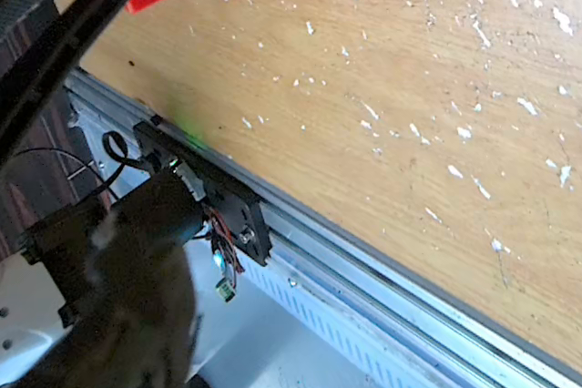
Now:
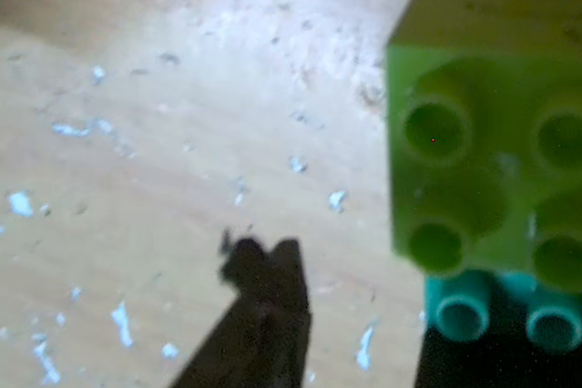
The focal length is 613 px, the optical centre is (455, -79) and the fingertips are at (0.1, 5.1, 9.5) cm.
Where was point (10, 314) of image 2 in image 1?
[458, 5]
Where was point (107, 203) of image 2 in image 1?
out of view
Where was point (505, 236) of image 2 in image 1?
out of view
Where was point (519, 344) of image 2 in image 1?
out of view
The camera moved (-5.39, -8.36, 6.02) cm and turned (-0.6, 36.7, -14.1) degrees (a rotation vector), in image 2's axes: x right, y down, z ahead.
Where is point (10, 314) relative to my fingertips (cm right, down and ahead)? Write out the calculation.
In image 1: (458, 5)
Lens distortion: small
Corrected for the turn = (458, 5) rotated by (0.6, -36.7, 14.1) degrees = (-21, -42)
Shift in y = -42 − 314 = -356 px
Pixels from centre = -42 − (-79) = 37 px
Depth = (focal length × move down − pixels from centre × move ahead) / shift = (613 × (-8.36) − 37 × 6.02) / (-356) = (-5124.68 − 222.74) / (-356) = -5347.42 / (-356) = 15.0 cm
Right of the camera ≈ -10.9 cm
Down from the camera ≈ 9.0 cm
Offset = (right, down, depth) − fingertips = (-10.9, 9.0, 15.0) − (0.1, 5.1, 9.5) = (-11.0, 3.9, 5.5) cm
If I closed now, would that point be between the fingertips? no
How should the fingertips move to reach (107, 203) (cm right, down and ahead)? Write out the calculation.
In image 1: out of view, so can't triangulate
Depth ≈ 14.1 cm
Right of the camera ≈ -8.0 cm
Down from the camera ≈ 6.1 cm
Offset = (right, down, depth) − fingertips = (-8.0, 6.1, 14.1) − (0.1, 5.1, 9.5) = (-8.1, 1.0, 4.6) cm
If I closed now, would that point be between the fingertips? no
